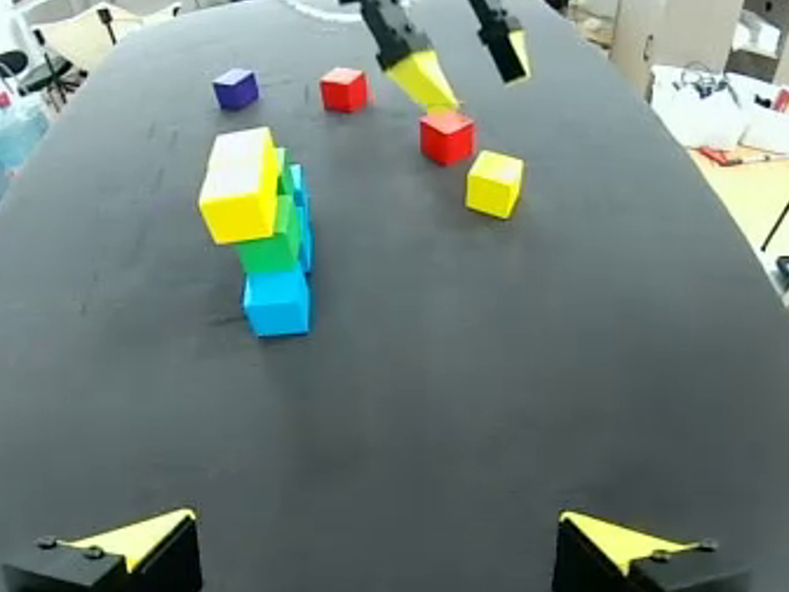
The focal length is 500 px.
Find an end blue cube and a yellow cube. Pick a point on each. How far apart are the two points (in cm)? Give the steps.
End blue cube: pixel (275, 299), depth ≈ 26.1 cm
Yellow cube: pixel (496, 177), depth ≈ 30.2 cm
Gap in the image plane ≈ 15.6 cm
Depth gap = 30.2 − 26.1 = 4.1 cm
Distance = √(gap in the image plane² + depth gap²) = √(15.6² + 4.1²) = 16.1 cm
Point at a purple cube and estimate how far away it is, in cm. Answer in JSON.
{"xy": [235, 88], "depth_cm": 41.5}
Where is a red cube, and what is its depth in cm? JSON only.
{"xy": [344, 88], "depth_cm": 39.4}
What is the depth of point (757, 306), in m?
0.269
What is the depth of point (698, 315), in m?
0.269
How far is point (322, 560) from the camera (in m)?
0.213
